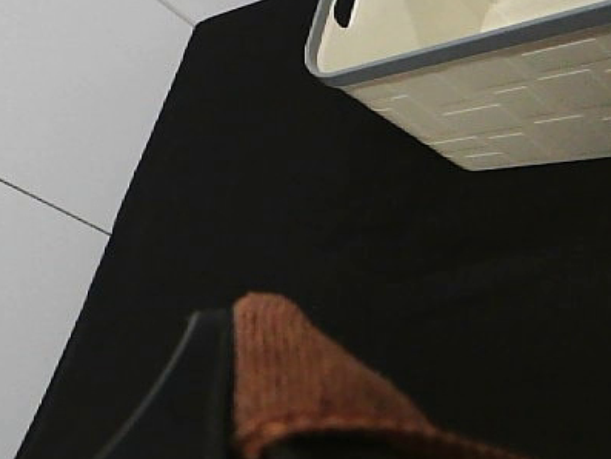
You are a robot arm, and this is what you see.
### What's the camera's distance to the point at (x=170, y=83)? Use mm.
about 1275 mm

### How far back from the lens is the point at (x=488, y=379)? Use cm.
about 65.5 cm

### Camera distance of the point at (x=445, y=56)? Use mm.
about 583 mm

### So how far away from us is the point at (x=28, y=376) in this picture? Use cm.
about 108.4 cm

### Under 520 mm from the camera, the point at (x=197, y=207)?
no

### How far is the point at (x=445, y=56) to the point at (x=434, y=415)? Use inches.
about 11.9 in

